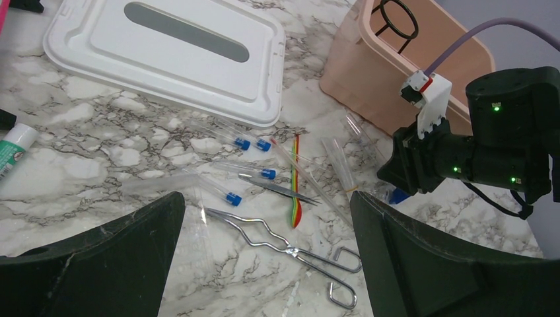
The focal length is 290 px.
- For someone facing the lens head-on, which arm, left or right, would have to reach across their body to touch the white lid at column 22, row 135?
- left
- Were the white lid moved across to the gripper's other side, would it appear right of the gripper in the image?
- yes
